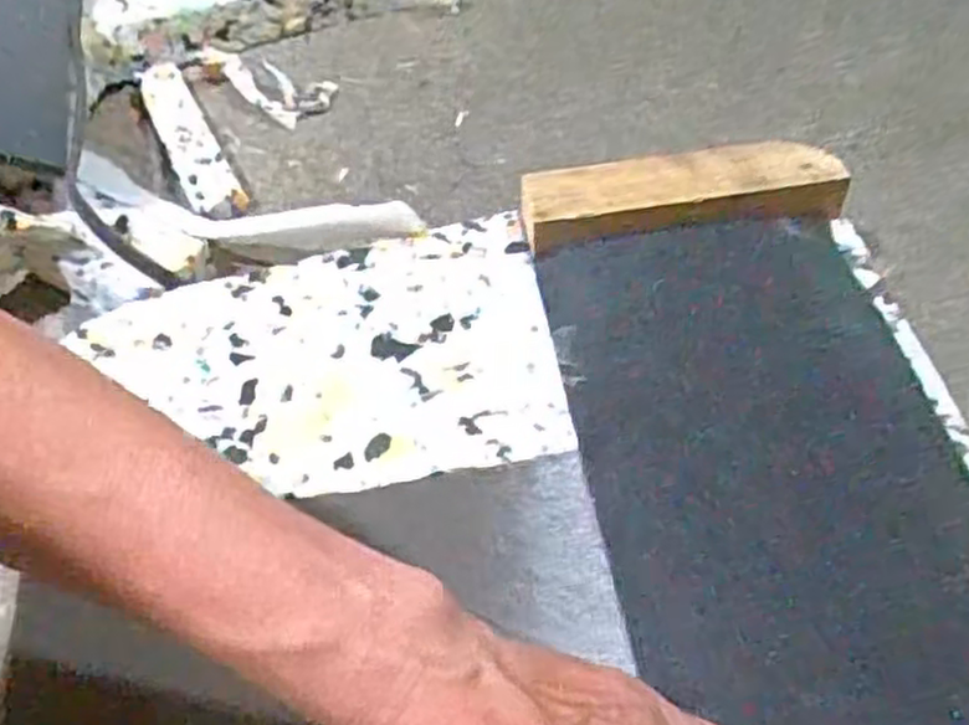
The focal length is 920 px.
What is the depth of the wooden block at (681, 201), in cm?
49.8
